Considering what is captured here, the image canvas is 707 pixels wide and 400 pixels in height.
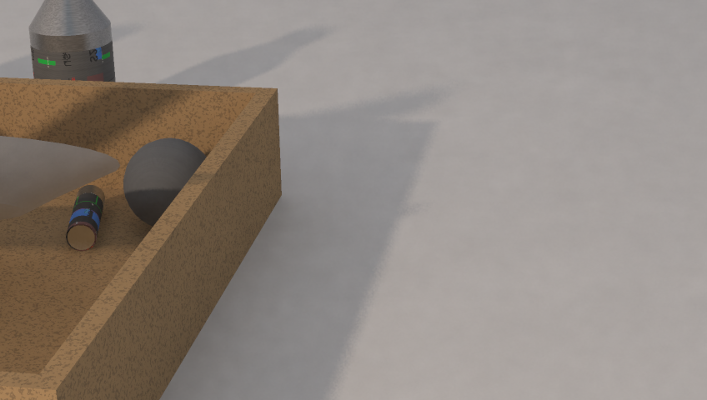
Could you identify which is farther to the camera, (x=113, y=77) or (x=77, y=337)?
(x=113, y=77)

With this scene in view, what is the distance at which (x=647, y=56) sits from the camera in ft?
4.174

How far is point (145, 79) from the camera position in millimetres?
1235

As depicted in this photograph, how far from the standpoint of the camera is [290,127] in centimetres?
111.6

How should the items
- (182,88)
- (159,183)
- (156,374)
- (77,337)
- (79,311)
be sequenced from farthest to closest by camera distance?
(182,88) > (159,183) > (79,311) > (156,374) > (77,337)

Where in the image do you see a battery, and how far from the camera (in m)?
(85, 217), 0.905 m

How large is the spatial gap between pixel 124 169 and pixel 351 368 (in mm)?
293

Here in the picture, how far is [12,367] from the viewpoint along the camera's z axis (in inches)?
30.16

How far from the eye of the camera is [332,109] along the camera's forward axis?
1.154 metres

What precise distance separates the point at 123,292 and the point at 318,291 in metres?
0.191

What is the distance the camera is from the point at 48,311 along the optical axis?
827 mm

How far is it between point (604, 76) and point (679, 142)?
6.44 inches

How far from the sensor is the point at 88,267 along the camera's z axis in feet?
2.890

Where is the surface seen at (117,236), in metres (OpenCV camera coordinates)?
(-0.148, 0.023, 0.923)

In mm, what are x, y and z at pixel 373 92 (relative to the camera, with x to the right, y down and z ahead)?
(16, -86, 1191)

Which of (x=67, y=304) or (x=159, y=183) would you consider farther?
(x=159, y=183)

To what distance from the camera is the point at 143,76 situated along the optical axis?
4.080 ft

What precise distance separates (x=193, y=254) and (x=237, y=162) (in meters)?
0.099
